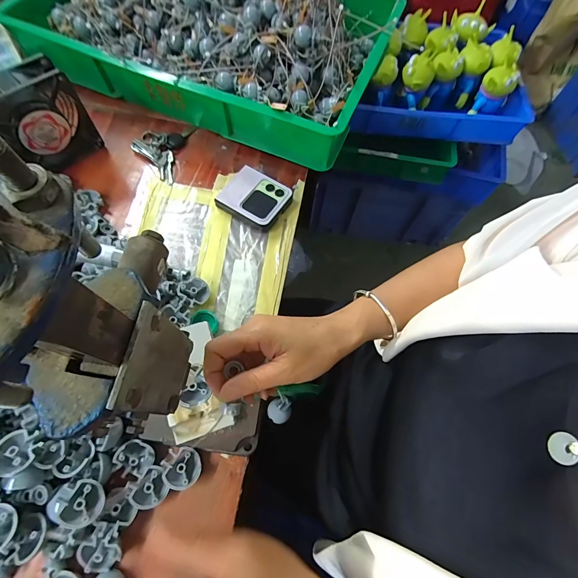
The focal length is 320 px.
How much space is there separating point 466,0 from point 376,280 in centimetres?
130.4

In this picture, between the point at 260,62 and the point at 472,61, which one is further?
the point at 472,61

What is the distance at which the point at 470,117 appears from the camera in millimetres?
792

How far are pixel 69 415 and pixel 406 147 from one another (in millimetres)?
911

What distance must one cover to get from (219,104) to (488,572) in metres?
0.55

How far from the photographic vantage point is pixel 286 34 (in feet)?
1.54

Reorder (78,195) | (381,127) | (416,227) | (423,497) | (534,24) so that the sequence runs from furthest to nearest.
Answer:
(534,24), (416,227), (381,127), (78,195), (423,497)

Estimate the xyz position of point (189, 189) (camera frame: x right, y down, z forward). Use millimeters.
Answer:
(-149, -149, 478)

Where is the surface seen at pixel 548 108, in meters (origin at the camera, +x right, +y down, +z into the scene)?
(1.508, -1.051, 1.859)

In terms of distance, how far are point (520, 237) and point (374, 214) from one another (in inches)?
36.68

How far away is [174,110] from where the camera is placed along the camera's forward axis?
52.1 centimetres

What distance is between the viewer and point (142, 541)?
1.016 feet

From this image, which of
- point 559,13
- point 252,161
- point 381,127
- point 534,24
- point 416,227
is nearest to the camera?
point 252,161

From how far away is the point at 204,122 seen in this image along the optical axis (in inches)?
20.31

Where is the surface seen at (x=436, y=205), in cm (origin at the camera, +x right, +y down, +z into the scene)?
(51.4, -28.9, 111.2)

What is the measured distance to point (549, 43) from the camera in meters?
1.83

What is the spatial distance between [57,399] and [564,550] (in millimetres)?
251

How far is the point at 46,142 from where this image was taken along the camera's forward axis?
0.44 metres

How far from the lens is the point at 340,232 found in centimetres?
127.0

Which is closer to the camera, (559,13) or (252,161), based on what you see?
(252,161)

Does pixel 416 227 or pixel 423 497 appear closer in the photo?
pixel 423 497

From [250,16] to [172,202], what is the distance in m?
0.30

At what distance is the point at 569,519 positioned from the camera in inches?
6.34
